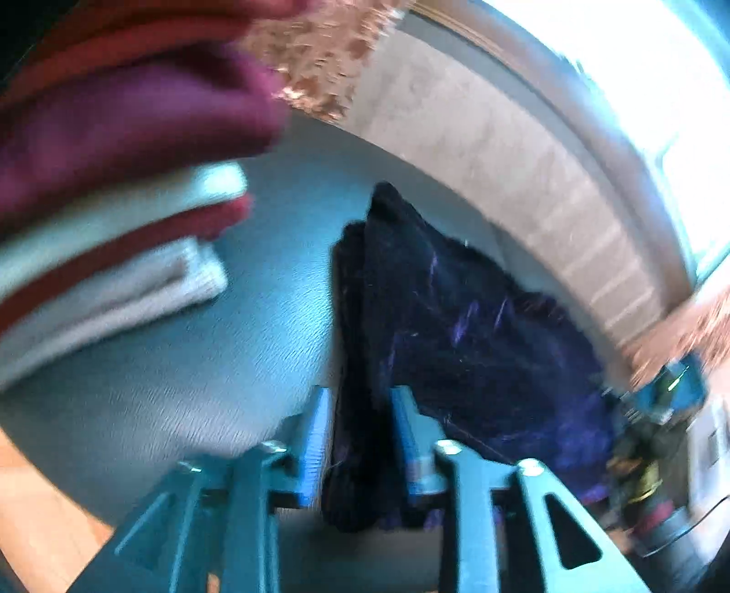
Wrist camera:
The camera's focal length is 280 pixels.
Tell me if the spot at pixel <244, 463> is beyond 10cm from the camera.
no
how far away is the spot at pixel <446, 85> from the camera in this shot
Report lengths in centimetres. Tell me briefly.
Looks like 44.5cm.
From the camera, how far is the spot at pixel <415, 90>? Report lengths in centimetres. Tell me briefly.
It's roughly 47.4cm from the lens.
